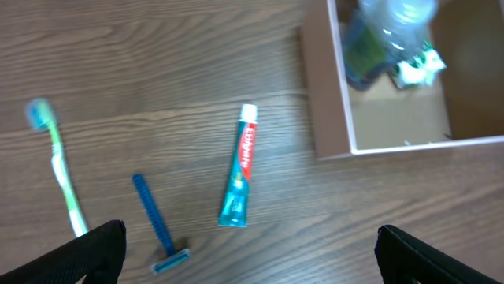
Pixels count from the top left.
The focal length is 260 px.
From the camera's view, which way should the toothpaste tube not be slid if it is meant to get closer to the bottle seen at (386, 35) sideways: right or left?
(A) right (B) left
(B)
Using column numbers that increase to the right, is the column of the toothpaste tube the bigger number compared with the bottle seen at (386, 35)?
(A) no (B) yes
(A)
